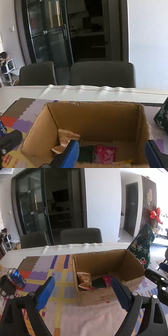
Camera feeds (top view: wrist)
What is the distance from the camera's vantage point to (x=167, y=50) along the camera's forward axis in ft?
3.434

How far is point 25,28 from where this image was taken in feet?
5.544

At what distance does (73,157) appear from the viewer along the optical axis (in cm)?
9.7

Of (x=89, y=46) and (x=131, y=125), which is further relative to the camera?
(x=89, y=46)

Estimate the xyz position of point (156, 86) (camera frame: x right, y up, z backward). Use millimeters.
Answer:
(797, -10, -1262)

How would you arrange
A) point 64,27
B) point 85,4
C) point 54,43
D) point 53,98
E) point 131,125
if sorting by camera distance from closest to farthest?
point 131,125 < point 53,98 < point 64,27 < point 54,43 < point 85,4

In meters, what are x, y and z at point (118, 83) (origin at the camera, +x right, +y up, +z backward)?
(0.177, 0.003, -0.640)

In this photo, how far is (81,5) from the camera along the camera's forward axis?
3.124m

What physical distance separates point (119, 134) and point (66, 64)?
61.59 inches

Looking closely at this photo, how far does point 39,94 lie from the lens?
0.718m

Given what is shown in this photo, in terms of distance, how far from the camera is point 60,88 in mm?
723

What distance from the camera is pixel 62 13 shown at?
55.36 inches

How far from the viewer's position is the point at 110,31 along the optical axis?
141.4 cm

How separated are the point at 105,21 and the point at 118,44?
329 millimetres

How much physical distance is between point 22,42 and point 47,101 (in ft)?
5.069

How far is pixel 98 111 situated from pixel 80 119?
5.7cm

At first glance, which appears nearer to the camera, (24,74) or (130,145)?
(130,145)

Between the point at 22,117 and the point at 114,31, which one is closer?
the point at 22,117

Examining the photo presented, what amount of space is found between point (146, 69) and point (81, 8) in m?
2.885

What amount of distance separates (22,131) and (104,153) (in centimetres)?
35.1

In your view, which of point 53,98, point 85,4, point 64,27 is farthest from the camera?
point 85,4

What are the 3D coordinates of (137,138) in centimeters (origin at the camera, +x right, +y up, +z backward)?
(13.1, -13.4, -27.7)

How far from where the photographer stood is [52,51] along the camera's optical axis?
176.1 cm
